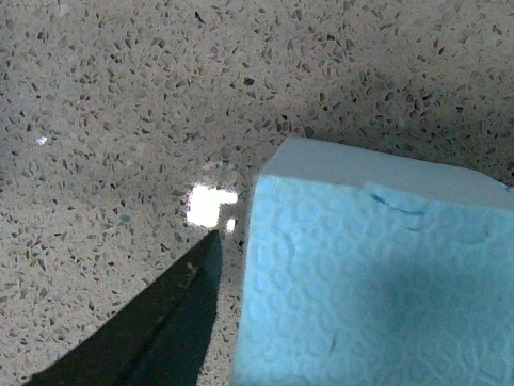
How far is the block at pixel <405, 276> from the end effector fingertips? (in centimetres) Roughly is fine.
3
